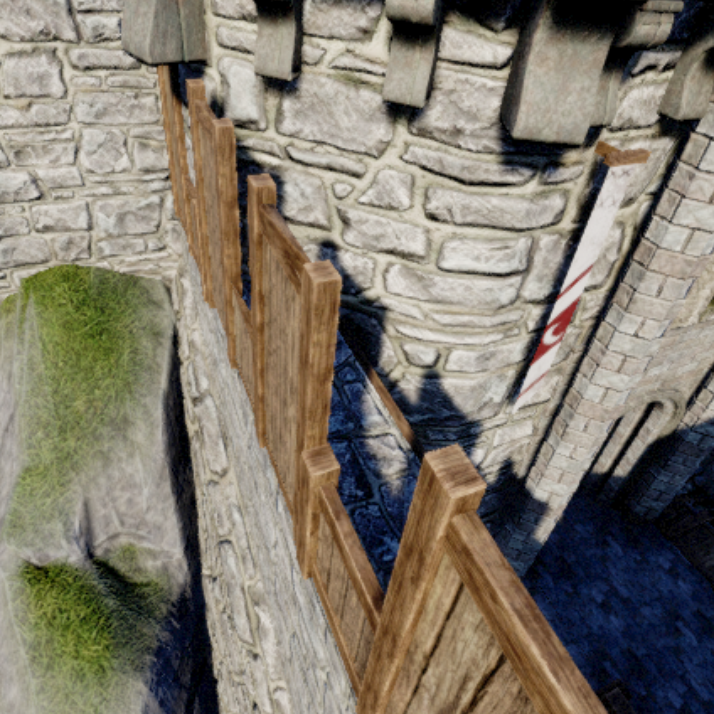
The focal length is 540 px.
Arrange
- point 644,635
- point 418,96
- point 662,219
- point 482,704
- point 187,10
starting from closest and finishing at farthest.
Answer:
point 482,704 → point 418,96 → point 187,10 → point 662,219 → point 644,635

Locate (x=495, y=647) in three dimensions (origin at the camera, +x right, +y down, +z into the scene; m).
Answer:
(0.39, 0.81, 1.58)

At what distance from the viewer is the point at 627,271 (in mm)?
5195

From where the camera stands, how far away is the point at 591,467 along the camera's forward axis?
1030 centimetres

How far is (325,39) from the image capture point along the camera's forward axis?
153 inches

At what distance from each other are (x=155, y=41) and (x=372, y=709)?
4.62m

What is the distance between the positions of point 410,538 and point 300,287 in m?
1.25

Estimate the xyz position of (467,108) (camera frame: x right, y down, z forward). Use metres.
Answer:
(0.80, -1.83, 3.83)

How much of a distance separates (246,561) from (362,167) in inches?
190

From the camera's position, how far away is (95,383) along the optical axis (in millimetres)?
7033

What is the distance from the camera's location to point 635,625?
28.2 ft

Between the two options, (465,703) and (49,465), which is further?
(49,465)

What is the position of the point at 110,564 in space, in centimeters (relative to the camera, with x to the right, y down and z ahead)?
(-321, 267, 717)

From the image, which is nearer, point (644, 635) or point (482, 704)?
point (482, 704)

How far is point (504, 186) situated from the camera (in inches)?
165

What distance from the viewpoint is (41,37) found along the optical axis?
543 cm

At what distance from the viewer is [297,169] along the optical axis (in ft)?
15.2

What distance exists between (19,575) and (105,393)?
225cm

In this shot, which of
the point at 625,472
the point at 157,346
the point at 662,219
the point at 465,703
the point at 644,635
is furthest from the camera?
the point at 625,472

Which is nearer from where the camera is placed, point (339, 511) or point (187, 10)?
point (339, 511)

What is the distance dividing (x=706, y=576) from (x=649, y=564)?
3.01 ft

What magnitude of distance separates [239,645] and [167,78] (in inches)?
265

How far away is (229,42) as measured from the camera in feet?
13.6
